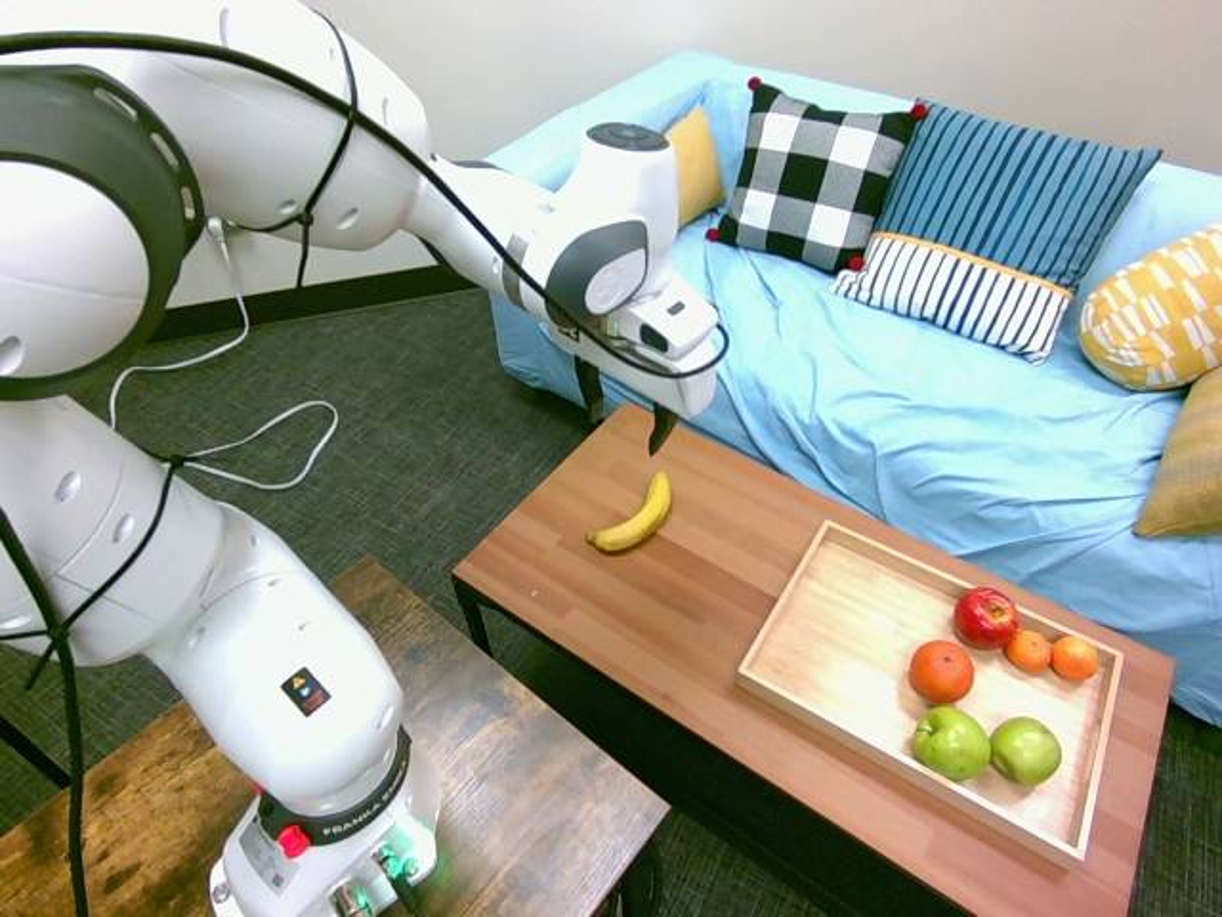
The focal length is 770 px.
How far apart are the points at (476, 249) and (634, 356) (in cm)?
20.6
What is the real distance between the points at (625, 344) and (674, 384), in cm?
6.8
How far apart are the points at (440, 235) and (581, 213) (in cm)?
11.8
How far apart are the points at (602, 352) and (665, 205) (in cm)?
19.9
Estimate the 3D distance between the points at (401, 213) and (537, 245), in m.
0.198
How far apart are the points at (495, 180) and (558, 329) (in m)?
0.219
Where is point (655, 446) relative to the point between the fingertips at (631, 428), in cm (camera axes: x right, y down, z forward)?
2.7, 2.1, -3.6
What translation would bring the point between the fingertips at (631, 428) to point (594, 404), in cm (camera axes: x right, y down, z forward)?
-4.2, -2.9, -0.1
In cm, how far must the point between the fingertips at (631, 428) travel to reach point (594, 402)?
5.2
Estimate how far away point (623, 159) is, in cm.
61.2
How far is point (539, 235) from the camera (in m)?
0.605
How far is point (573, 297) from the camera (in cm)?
60.5
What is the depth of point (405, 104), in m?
0.397
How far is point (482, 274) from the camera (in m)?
0.653
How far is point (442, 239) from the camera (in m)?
0.630
